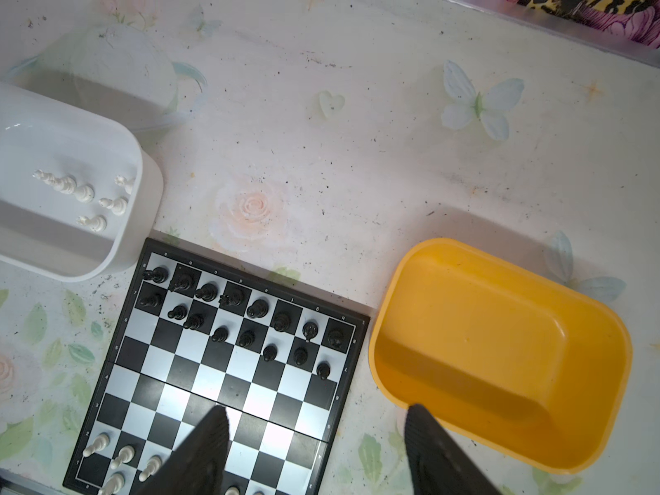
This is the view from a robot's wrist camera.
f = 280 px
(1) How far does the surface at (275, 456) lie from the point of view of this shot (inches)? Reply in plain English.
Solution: The surface at (275, 456) sits 11.9 inches from the camera.
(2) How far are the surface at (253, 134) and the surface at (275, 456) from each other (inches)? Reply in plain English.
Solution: The distance from the surface at (253, 134) to the surface at (275, 456) is 14.3 inches.
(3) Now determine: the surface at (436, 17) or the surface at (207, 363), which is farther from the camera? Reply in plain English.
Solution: Given the surface at (436, 17) and the surface at (207, 363), the farther one from the lens is the surface at (436, 17).
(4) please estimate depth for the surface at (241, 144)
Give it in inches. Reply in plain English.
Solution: From where the picture was taken, the surface at (241, 144) is about 14.0 inches away.
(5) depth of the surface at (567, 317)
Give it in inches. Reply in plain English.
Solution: Measured from the camera, the surface at (567, 317) is 12.9 inches away.
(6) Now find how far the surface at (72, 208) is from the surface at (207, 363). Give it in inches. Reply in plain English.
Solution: The 3D distance between the surface at (207, 363) and the surface at (72, 208) comes to 9.9 inches.
